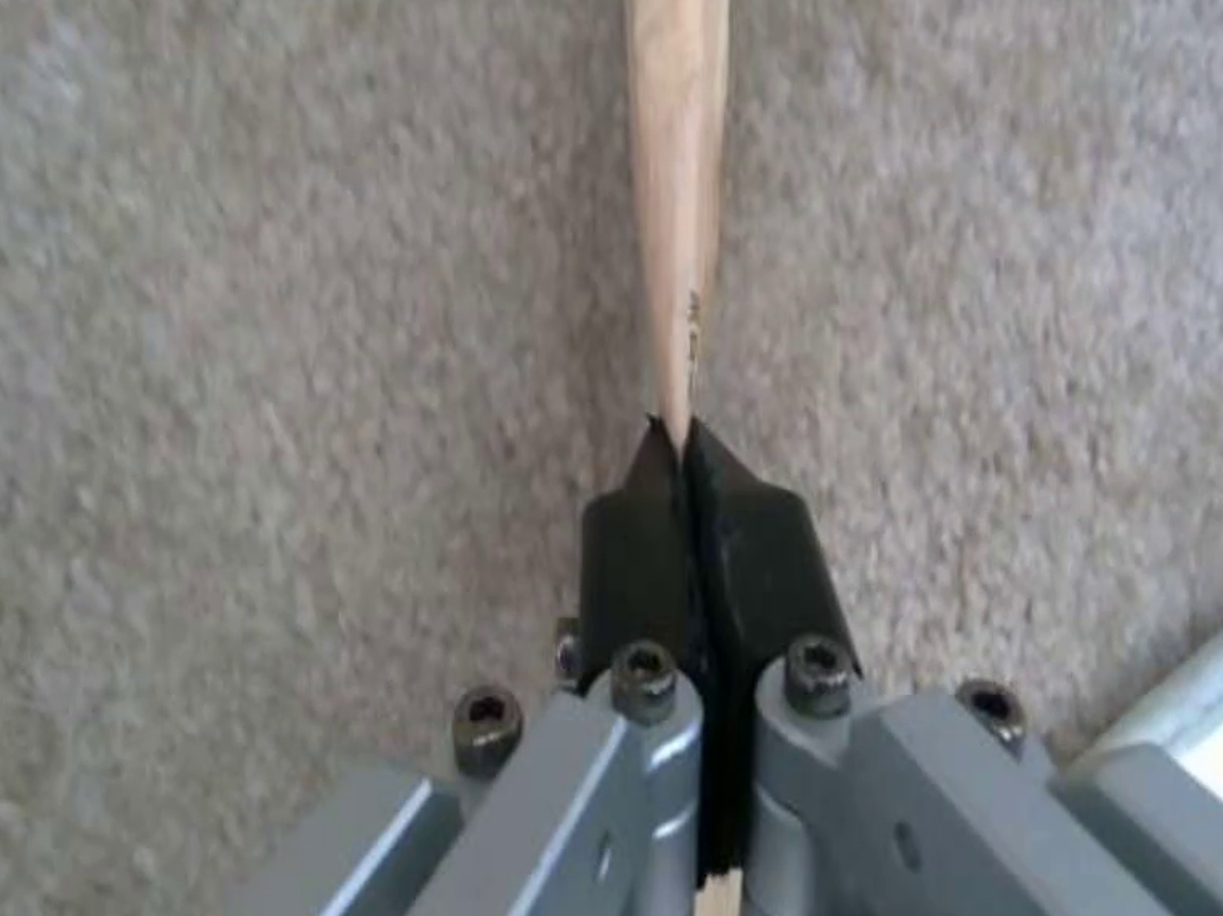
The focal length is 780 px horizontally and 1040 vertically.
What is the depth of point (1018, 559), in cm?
16.2
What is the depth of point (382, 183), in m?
0.12
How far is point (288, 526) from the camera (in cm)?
11.7
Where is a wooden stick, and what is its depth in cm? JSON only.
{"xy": [674, 72], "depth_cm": 13.0}
